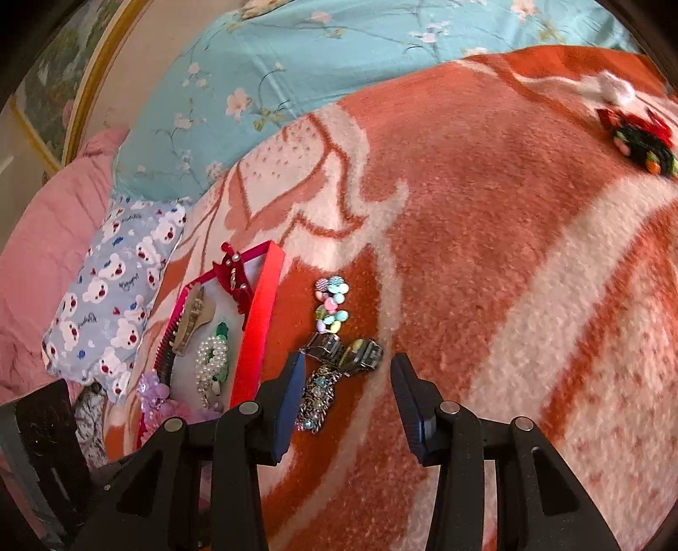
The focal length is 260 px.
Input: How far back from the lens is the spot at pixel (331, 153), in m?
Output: About 0.358 m from the camera.
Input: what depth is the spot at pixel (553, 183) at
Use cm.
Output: Roughly 13.8 cm.
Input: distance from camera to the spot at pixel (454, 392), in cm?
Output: Roughly 12.1 cm.
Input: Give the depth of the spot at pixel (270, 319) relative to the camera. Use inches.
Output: Somewhere near 10.2 in.
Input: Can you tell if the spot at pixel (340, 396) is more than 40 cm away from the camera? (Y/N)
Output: N.
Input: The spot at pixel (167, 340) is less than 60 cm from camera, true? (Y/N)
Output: Y.
